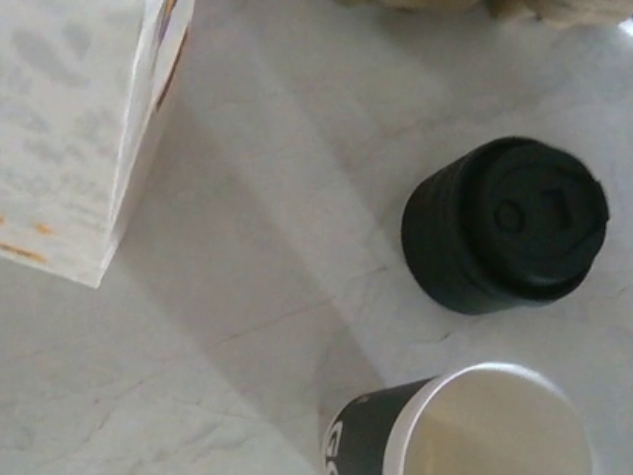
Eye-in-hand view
object width the cup near 501,229: 0.103 metres
